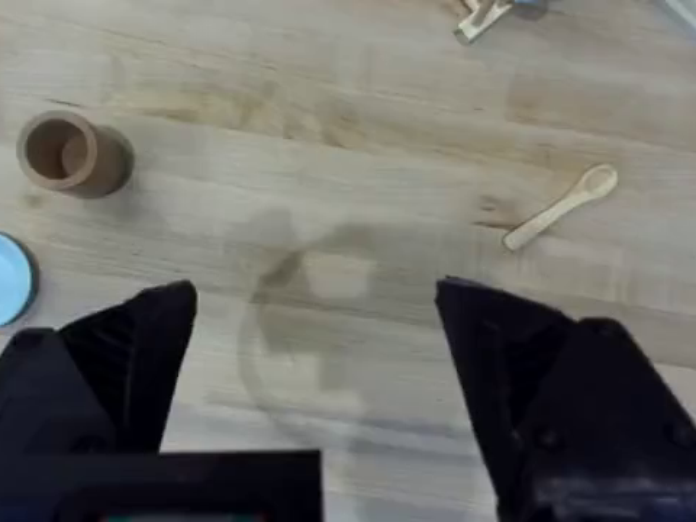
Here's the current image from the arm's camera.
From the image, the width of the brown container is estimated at 53 mm.
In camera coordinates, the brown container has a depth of 423 mm.
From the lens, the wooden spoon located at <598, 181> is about 444 mm away.
